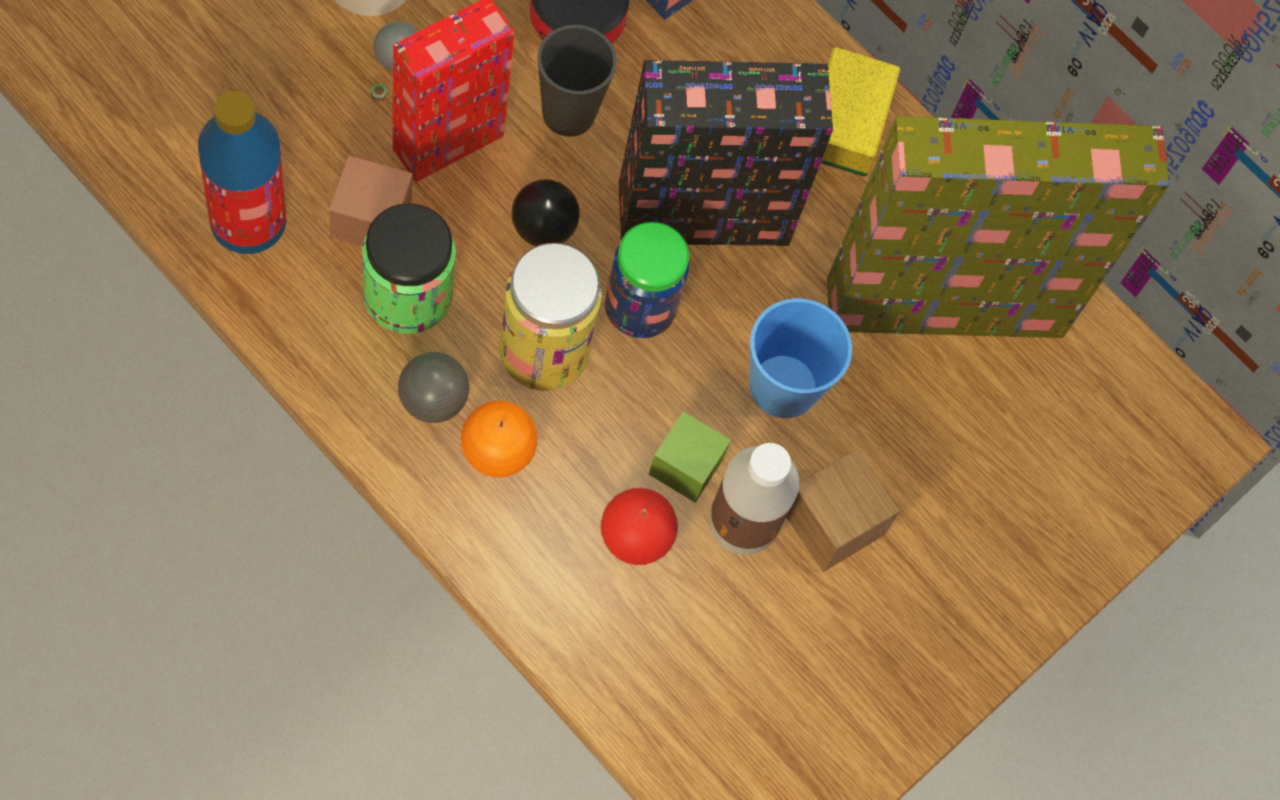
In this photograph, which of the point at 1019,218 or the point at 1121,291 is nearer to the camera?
the point at 1019,218

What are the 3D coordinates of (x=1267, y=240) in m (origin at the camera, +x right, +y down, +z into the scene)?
(0.587, -0.149, 2.099)

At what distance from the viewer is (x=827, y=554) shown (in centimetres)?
175.8

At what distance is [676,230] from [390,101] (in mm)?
272

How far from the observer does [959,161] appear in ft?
5.319

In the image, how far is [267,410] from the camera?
2.489m

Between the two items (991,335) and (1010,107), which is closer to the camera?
(991,335)

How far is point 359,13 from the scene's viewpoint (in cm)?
193.3

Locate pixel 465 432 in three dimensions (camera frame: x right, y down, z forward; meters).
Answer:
(-0.137, 0.025, 1.756)

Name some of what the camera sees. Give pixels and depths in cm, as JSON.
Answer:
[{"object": "cube", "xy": [841, 510], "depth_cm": 174.4}, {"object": "box", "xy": [725, 149], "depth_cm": 173.1}]

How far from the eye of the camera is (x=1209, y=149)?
208.1 cm

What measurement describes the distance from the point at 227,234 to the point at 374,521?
0.697m

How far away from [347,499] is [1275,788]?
1062 millimetres

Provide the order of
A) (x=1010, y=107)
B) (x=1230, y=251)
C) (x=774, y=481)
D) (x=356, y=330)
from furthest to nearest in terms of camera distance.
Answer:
1. (x=1010, y=107)
2. (x=1230, y=251)
3. (x=356, y=330)
4. (x=774, y=481)

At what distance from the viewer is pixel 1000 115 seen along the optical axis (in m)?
2.318

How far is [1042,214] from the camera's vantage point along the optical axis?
1673 mm

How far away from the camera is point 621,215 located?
1.874 meters

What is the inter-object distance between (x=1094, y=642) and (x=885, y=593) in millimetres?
776
